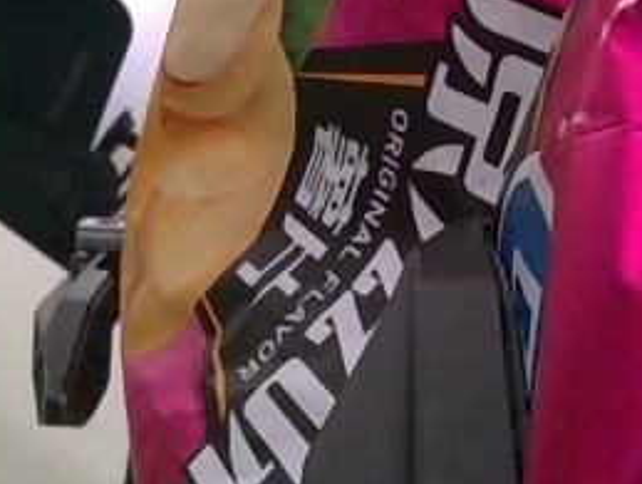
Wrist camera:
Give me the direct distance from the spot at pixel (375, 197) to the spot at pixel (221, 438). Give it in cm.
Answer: Around 3.7 cm
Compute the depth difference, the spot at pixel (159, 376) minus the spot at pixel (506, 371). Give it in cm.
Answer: Around 7.3 cm
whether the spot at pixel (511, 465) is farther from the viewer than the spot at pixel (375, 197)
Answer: No
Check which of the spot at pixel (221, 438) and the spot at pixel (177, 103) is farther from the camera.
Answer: The spot at pixel (177, 103)
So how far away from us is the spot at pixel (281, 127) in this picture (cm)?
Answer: Around 14.0 cm
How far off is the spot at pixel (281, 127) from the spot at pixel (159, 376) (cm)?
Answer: Around 4.0 cm
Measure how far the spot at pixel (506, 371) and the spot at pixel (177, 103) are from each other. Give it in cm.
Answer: Around 10.1 cm
